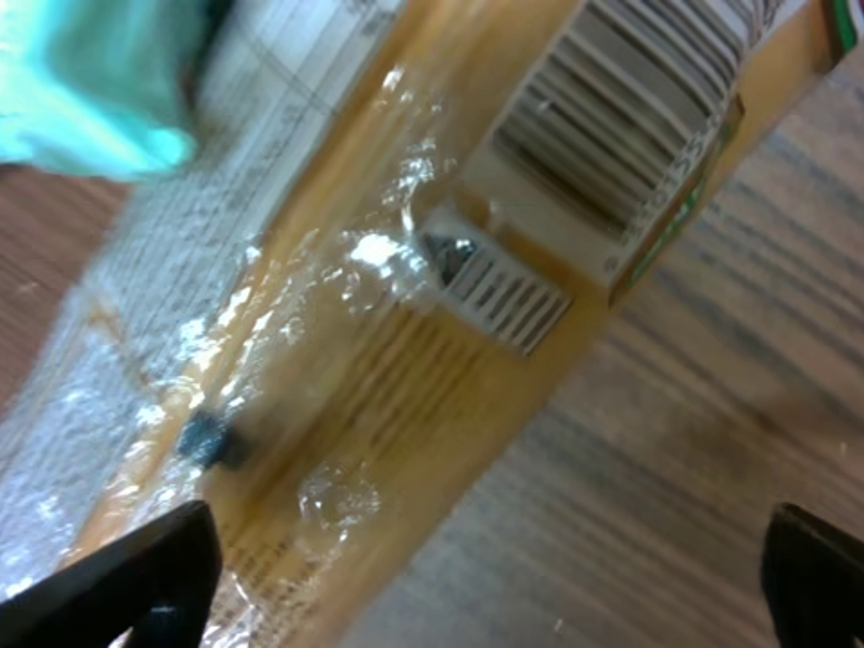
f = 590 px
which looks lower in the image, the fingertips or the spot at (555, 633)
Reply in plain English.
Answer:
The spot at (555, 633) is lower in the image.
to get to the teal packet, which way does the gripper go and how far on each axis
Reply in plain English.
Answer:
The arm brings its fingertips to the teal packet by translating the gripper 5.6 cm to the left, 6.9 cm up and 0.8 cm forward.
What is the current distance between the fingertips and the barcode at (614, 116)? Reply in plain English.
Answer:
Right now, the barcode at (614, 116) is 6.6 cm from the gripper tips.
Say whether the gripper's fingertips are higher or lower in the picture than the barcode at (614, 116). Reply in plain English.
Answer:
The gripper's fingertips are lower in the picture.
